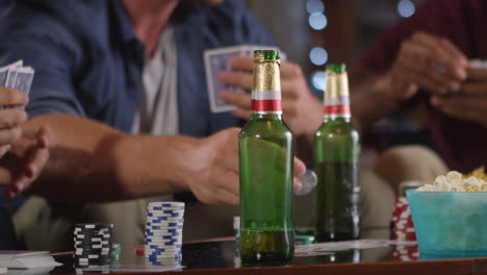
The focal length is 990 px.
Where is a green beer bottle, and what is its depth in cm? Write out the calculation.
Pixel: (265, 169)
Edges: (265, 50), (265, 260)
Size in the image = 260 - 50 = 210 px
True size ≈ 23.3 cm
Depth = focal length × true size / size in the image = 990 × 23.3 / 210 = 109.8 cm
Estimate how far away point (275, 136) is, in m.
1.097
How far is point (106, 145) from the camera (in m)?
1.536
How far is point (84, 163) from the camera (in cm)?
153.1
